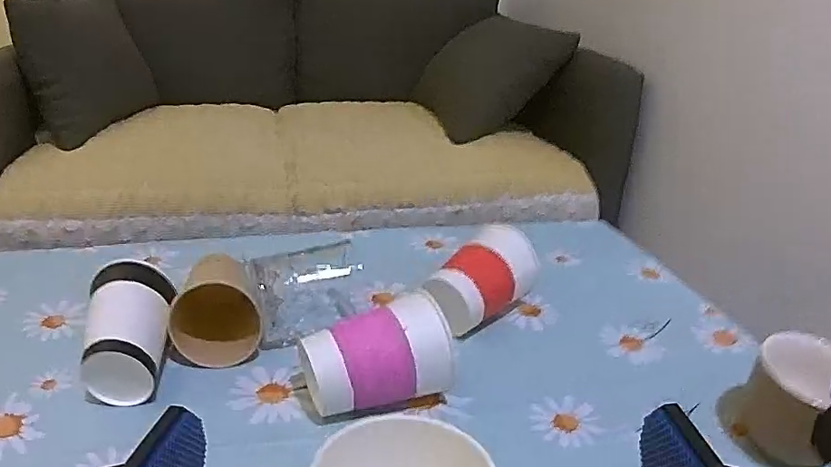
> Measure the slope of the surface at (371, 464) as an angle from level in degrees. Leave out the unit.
29
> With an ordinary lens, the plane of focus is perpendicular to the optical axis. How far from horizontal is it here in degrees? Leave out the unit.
66
